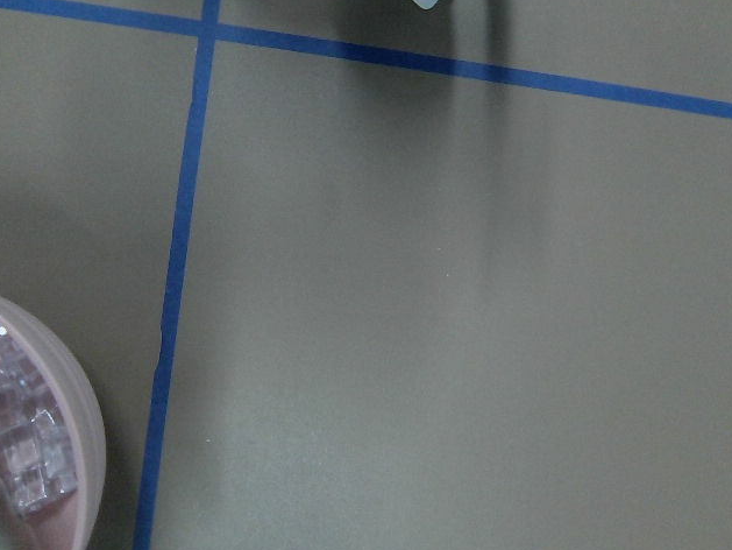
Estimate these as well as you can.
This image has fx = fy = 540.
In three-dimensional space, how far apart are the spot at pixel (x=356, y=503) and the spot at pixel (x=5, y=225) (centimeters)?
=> 26.9
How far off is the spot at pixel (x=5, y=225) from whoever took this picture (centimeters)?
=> 31.6
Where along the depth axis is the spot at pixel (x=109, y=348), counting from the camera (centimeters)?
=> 32.1
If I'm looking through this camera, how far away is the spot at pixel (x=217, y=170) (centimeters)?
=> 32.3
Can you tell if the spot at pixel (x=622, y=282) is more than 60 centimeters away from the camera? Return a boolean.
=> False
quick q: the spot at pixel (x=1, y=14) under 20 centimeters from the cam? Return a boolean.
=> False
